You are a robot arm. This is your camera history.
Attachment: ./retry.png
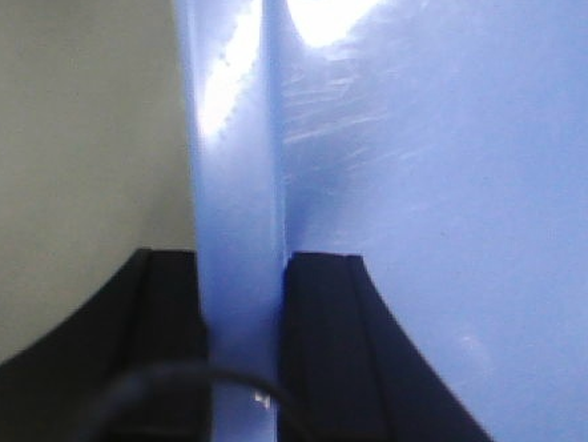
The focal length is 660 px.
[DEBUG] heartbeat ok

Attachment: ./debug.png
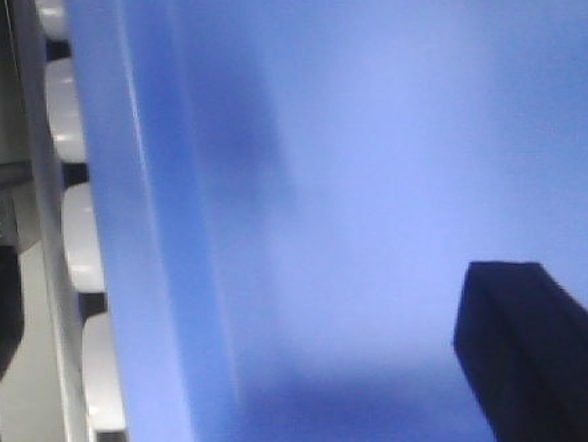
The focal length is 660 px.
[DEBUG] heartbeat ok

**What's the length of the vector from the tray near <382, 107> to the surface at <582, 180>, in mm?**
around 69 mm

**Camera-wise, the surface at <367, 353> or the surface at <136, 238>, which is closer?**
the surface at <136, 238>

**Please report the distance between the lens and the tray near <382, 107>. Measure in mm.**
around 217 mm

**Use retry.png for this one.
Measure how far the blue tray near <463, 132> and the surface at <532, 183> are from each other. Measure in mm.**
around 22 mm

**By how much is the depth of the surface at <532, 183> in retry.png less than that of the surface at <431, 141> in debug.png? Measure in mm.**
58 mm

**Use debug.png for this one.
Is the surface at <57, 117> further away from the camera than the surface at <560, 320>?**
yes

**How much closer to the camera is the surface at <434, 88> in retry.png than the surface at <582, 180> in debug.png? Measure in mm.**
76 mm

